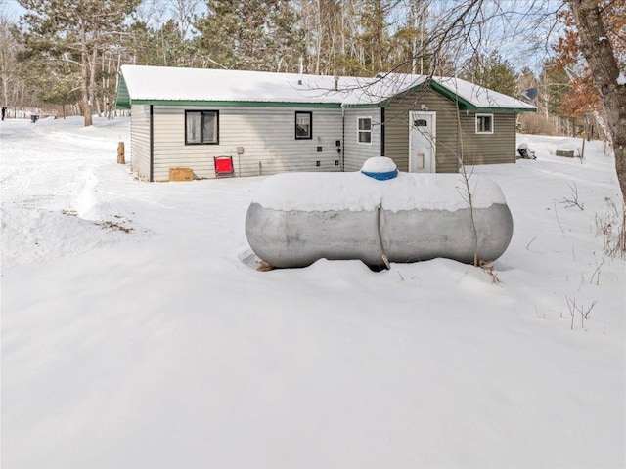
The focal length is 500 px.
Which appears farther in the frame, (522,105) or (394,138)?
(522,105)

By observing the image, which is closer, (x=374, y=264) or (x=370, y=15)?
(x=374, y=264)

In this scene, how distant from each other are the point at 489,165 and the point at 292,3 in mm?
21708

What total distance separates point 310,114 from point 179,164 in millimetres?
5092

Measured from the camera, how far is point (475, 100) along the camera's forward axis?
2091 centimetres

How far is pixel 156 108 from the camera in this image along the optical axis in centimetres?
1556

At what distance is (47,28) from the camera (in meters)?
34.8

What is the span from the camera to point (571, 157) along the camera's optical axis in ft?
82.3

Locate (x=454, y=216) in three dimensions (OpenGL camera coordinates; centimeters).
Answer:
(170, 22, -604)

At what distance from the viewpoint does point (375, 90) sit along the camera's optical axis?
17812 millimetres

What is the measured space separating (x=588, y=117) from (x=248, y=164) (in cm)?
3654

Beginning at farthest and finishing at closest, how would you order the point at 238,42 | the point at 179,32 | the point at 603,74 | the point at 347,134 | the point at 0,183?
the point at 179,32, the point at 238,42, the point at 347,134, the point at 0,183, the point at 603,74

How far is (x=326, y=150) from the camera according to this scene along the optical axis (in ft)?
60.8

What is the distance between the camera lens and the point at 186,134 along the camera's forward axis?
16.2 meters

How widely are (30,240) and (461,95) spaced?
1704cm

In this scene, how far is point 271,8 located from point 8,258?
3281 cm

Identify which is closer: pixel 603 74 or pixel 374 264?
pixel 374 264

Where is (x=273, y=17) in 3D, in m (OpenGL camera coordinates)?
(-2.69, 14.79, -34.19)

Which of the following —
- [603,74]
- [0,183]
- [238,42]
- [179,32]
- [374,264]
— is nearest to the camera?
[374,264]

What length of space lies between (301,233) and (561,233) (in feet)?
17.0

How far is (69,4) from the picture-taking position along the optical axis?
34.0 meters

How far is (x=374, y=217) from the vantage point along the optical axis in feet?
19.6

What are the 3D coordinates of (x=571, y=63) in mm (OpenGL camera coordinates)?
(9362, 6212, -18203)
